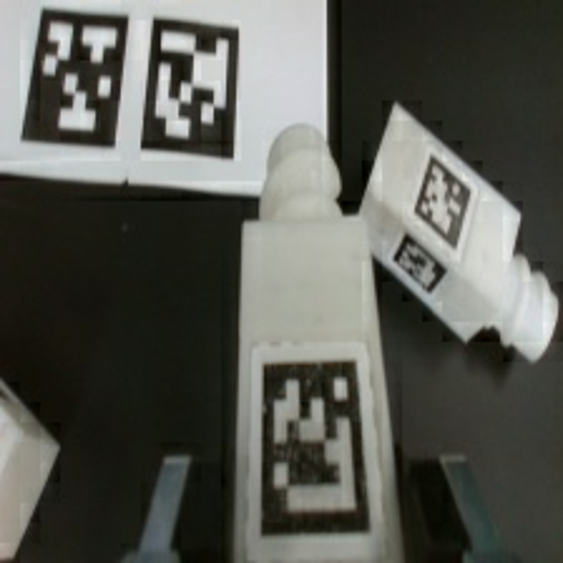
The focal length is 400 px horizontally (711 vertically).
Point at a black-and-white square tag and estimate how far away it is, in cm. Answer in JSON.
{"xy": [189, 106], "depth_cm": 21.2}
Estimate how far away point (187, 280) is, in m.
0.194
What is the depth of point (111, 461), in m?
0.177
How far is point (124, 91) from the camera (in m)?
0.211
